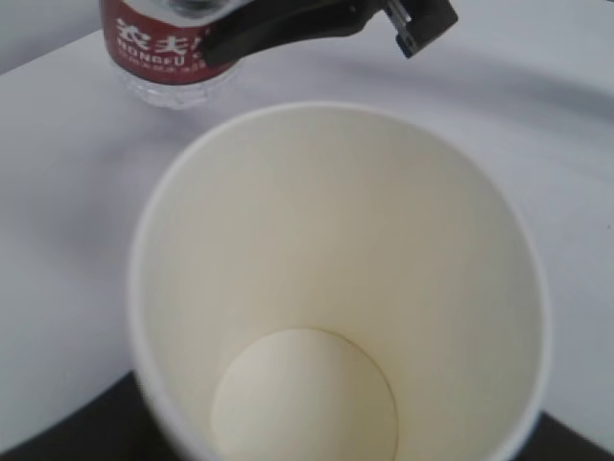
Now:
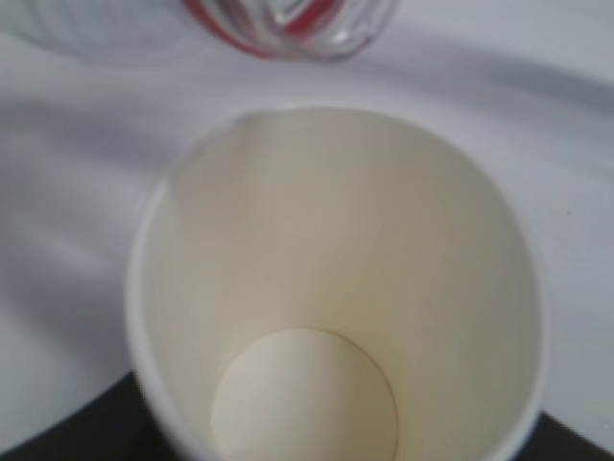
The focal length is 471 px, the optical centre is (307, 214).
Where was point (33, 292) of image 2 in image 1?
[111, 279]
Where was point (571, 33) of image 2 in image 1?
[606, 58]
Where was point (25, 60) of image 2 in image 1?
[92, 71]
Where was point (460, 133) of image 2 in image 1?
[502, 149]
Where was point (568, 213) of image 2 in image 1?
[609, 227]
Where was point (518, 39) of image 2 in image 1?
[555, 63]
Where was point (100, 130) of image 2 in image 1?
[164, 136]
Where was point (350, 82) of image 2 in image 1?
[394, 98]
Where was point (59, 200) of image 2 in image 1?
[130, 198]
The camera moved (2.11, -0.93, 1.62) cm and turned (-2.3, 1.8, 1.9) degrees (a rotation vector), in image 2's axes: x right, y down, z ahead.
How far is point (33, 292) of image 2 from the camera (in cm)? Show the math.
Same point in image 1: (111, 279)
Lens distortion: small
Corrected for the turn = (111, 279) rotated by (2.3, -1.8, -1.9) degrees = (96, 267)
Disparity in x = 96 - 33 = 63 px
Pixels from centre = 96 - 307 = -211 px
Depth = (focal length * move right - pixels from centre * move ahead) / disparity = (471 * 2.11 - (-211) * 1.62) / 63 = (993.81 - (-341.82)) / 63 = 1335.63 / 63 = 21.2 cm
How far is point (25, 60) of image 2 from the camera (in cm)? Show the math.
Same point in image 1: (92, 71)
Lens distortion: small
Corrected for the turn = (92, 71) rotated by (2.3, -1.8, -1.9) degrees = (66, 55)
Disparity in x = 66 - 25 = 41 px
Pixels from centre = 66 - 307 = -241 px
Depth = (focal length * move right - pixels from centre * move ahead) / disparity = (471 * 2.11 - (-241) * 1.62) / 41 = (993.81 - (-390.42)) / 41 = 1384.23 / 41 = 33.8 cm
